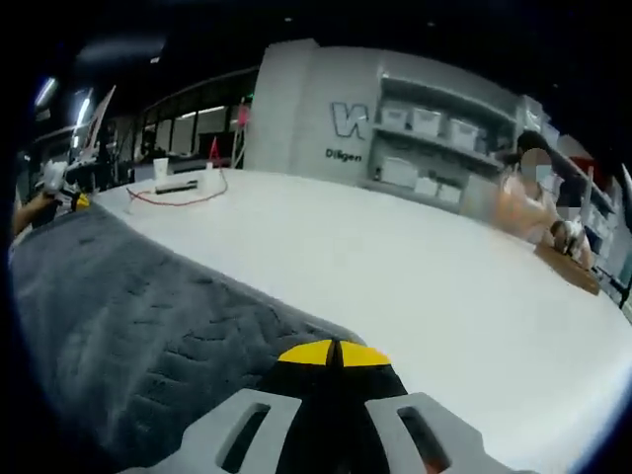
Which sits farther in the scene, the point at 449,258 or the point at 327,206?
the point at 327,206

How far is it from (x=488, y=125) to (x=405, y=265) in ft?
8.980

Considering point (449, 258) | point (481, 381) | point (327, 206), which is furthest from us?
point (327, 206)

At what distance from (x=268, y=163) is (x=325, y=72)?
145.9 centimetres

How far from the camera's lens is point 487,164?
1.867 metres

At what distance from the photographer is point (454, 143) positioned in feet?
4.861

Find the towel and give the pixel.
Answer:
(138, 326)

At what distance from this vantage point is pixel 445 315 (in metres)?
0.159

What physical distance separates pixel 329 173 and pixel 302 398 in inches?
103.92

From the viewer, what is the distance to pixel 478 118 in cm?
161.2

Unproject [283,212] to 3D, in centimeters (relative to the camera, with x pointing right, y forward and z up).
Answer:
(-7.9, 35.9, 5.8)

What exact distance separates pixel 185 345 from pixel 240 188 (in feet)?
1.660

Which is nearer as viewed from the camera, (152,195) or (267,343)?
(267,343)

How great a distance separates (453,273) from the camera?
0.242 metres

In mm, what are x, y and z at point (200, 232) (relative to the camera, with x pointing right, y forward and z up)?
(-166, 236, 17)

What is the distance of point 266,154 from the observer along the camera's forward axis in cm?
242.9

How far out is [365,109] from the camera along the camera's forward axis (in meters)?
2.105

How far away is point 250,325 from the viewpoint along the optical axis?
0.401 feet
